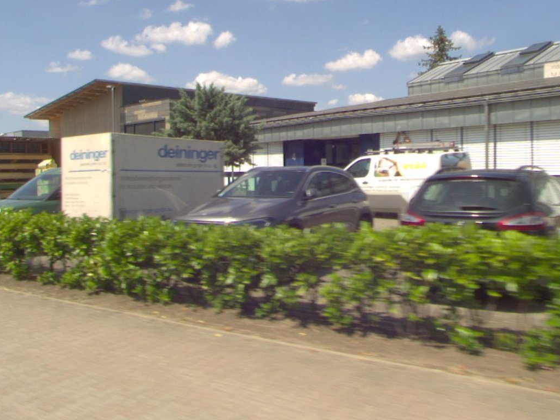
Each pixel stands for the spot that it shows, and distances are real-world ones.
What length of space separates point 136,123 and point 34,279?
37945 millimetres

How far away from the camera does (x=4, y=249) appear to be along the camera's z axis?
26.6 ft

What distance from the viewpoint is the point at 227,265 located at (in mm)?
6007

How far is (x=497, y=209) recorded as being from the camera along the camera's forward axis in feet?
18.0

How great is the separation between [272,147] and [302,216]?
16790mm

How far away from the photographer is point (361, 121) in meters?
19.5

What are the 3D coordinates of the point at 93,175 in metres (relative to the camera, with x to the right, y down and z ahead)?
(-3.01, -0.55, 8.87)

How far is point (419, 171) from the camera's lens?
1456 centimetres

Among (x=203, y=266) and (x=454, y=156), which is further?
(x=454, y=156)

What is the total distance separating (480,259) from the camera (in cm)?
416

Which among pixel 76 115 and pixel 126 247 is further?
pixel 76 115

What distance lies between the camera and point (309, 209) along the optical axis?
7.94m

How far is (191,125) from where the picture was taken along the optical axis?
63.7 feet

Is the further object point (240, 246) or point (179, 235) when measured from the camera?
point (179, 235)

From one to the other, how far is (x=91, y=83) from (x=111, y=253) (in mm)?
41874

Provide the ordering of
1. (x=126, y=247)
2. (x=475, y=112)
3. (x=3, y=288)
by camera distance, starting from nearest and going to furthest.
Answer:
(x=126, y=247) → (x=3, y=288) → (x=475, y=112)

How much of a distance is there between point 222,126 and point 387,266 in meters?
15.5

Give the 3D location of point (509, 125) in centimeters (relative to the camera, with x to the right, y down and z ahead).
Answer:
(673, -238, 1537)

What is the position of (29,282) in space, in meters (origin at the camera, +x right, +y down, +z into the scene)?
(-3.52, 0.97, 7.81)

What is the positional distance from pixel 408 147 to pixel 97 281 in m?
11.0

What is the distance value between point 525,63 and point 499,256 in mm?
21493

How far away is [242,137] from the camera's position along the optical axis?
19.9m

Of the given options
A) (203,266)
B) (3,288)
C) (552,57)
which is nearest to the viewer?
(203,266)
